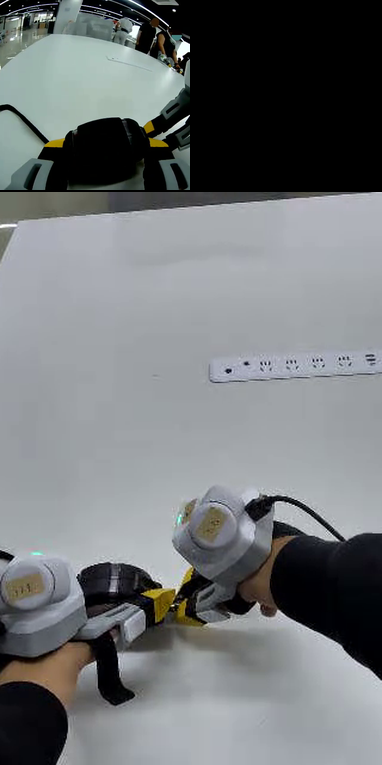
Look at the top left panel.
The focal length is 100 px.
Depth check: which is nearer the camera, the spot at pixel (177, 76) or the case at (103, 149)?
The case at (103, 149)

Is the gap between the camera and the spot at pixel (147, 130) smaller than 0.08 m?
No

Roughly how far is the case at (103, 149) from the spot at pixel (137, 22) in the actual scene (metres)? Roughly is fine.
6.66 m

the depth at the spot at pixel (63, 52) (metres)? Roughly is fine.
0.40 m

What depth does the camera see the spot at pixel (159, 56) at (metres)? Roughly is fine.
1.10 m

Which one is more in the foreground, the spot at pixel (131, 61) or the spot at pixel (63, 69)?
The spot at pixel (63, 69)

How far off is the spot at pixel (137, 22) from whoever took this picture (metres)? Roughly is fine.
4.20 m

